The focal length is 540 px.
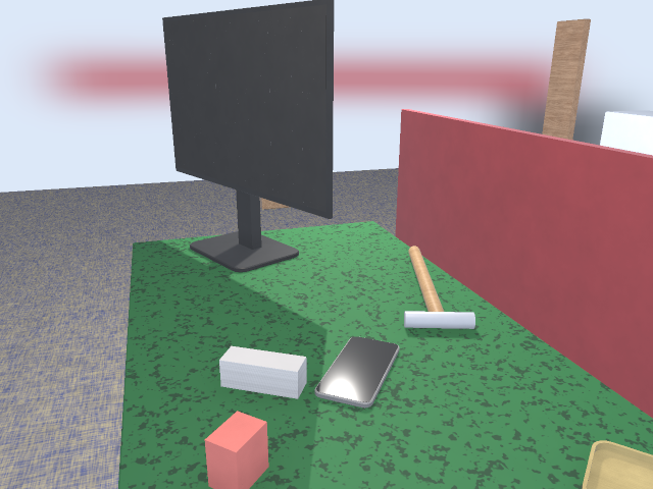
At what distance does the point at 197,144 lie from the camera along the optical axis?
4.107 ft

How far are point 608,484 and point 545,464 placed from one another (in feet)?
0.199

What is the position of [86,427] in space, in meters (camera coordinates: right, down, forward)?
(-0.746, 0.569, 1.666)

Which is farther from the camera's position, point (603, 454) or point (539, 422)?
point (539, 422)

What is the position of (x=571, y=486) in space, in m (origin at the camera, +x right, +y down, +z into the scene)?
(0.249, 0.246, 0.545)

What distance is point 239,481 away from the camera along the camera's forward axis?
1.710 ft

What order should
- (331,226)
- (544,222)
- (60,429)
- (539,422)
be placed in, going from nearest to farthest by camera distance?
1. (539,422)
2. (544,222)
3. (331,226)
4. (60,429)

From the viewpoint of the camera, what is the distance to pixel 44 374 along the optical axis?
76.56 inches

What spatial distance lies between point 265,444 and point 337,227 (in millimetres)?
868

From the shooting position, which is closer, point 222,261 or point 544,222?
point 544,222

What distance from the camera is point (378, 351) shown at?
77.9 cm

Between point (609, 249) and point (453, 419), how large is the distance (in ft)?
1.163

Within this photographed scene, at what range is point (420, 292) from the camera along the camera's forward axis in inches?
39.24

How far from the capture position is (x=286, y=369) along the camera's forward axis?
67.6cm

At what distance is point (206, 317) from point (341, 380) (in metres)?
0.297

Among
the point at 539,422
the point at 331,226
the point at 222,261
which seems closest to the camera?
the point at 539,422

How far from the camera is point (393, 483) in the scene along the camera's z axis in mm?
548

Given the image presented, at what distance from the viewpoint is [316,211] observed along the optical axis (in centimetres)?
97.7

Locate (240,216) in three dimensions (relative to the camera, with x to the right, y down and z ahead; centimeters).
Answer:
(-19.3, -6.3, 119.8)

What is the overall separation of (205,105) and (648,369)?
0.968 m

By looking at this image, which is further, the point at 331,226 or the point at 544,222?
the point at 331,226

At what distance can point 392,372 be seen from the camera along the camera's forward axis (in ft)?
2.437

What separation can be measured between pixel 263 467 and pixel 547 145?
2.183 ft
